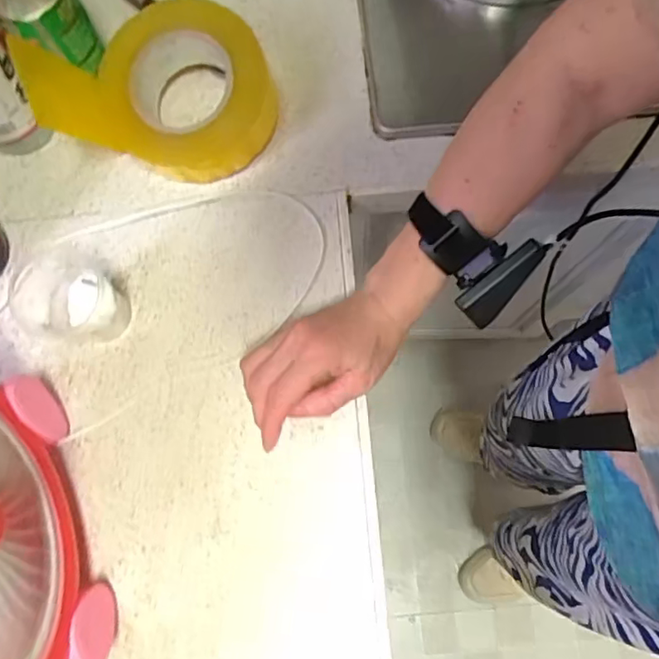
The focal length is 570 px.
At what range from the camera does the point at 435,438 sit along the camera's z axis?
4.143 ft

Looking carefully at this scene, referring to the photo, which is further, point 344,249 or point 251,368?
point 344,249

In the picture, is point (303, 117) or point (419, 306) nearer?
point (419, 306)

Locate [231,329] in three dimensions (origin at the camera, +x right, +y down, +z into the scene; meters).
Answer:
(-0.081, 0.000, 0.476)

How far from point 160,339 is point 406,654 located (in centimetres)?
98.3

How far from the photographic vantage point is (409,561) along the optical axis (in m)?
1.20

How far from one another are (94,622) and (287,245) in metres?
0.32

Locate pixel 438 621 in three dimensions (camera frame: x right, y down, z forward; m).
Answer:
(0.224, 0.601, 1.170)

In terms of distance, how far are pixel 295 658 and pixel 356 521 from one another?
0.346ft

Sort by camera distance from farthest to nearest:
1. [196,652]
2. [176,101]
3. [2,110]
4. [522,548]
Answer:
[522,548]
[176,101]
[2,110]
[196,652]

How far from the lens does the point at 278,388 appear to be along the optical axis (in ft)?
1.29

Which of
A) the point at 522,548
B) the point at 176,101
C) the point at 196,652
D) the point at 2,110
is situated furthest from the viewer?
the point at 522,548

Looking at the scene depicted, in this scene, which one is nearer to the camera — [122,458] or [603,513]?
[603,513]

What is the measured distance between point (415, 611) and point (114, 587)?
0.90m

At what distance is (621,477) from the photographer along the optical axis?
0.35 meters

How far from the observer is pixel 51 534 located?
388 mm

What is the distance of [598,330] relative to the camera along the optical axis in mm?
449

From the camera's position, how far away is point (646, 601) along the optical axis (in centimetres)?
35.2

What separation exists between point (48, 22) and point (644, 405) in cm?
49.6

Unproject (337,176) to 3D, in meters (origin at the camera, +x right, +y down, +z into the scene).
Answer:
(0.008, -0.137, 0.512)

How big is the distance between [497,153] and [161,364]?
0.30m

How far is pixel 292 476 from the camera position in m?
0.45

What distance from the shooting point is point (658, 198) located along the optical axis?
1.866 feet
